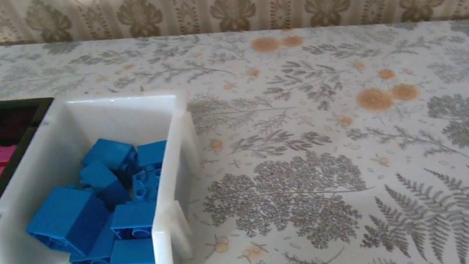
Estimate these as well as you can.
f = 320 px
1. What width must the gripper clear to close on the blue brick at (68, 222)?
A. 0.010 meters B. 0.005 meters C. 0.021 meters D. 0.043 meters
D. 0.043 meters
